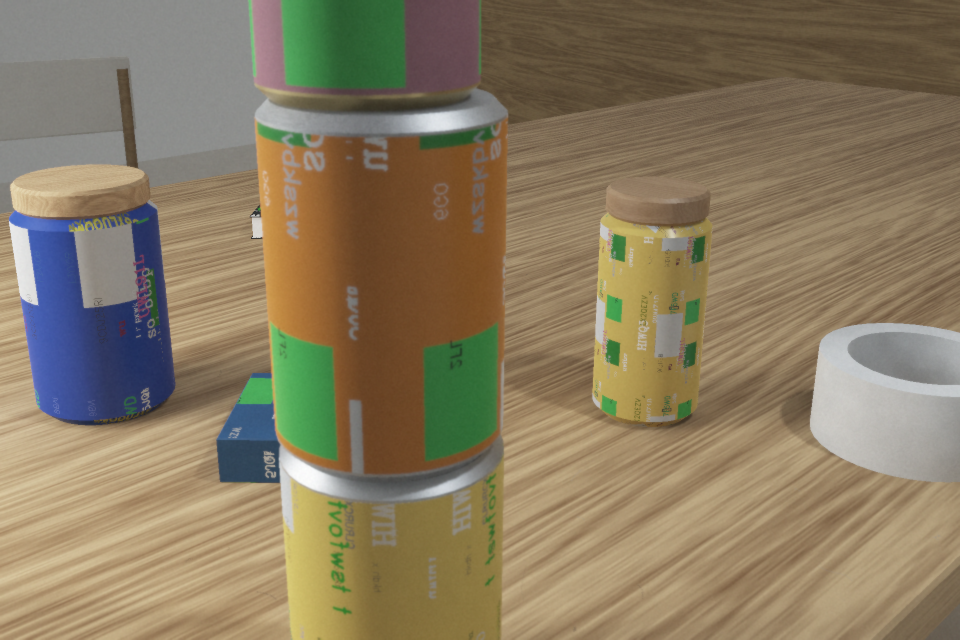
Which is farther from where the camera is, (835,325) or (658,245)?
(835,325)

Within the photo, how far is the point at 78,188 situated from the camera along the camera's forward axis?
0.567 metres

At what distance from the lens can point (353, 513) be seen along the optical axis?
0.323m

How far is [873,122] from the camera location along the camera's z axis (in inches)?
61.21

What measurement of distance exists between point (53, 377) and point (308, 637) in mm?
310

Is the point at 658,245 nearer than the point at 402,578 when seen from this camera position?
No

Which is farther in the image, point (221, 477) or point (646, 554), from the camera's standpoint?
point (221, 477)

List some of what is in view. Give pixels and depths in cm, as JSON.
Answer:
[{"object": "jar", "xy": [651, 299], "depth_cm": 57.7}]

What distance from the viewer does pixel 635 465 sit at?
0.566 metres

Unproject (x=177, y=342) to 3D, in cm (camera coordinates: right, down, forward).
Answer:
(-20.5, 1.5, 72.7)

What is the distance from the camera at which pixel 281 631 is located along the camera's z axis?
17.00 inches

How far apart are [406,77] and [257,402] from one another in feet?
1.072

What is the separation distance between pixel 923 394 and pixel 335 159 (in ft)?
1.217

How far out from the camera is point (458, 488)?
1.074 ft

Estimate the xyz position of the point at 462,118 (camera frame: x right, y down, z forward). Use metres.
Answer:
(-0.005, -0.055, 0.292)

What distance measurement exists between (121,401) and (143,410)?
1.5cm

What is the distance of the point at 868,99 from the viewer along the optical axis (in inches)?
69.28

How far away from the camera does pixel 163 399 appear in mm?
624
